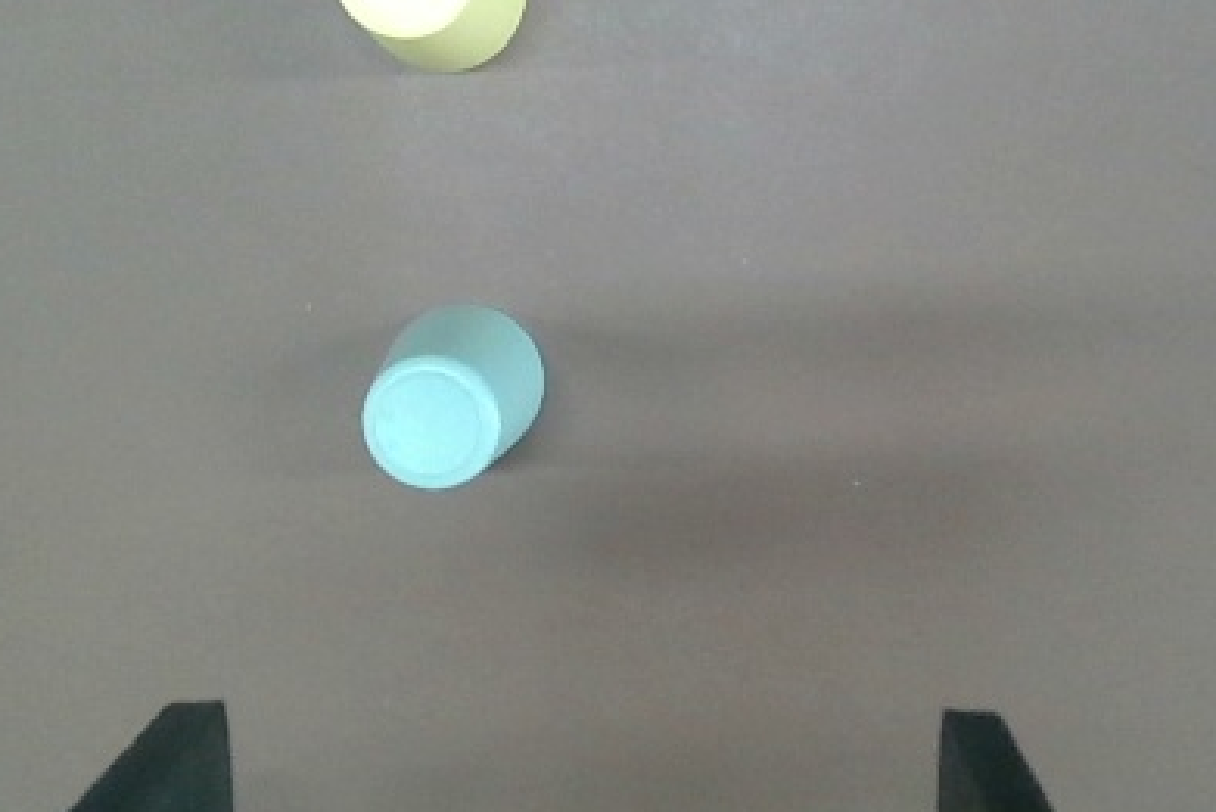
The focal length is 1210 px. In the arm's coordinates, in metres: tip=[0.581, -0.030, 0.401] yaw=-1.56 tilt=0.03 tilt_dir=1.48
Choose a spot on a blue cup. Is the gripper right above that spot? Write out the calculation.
Blue cup: at (458, 390)
Where the gripper would land: (667, 329)
Offset right in the picture ≈ -0.082 m
Offset up in the picture ≈ -0.012 m
Picture right, in the arm's axes = (cos(yaw), sin(yaw)) = (cos(-1.56), sin(-1.56)) = (0.011, -1.000)
Picture up, in the arm's axes = (-sin(yaw), cos(yaw)) = (1.000, 0.011)
Move = offset right · picture right + offset up · picture up = -0.082 · (0.011, -1.000) + (-0.012) · (1.000, 0.011) = (-0.013, 0.082) m
Target = tip + move = (0.581, -0.030) + (-0.013, 0.082) = (0.568, 0.052) m
Distance to move = √((-0.013)² + 0.082²) = 0.083 m
Lined up (within 0.02 m)? 0.083 ≥ 0.02, so no
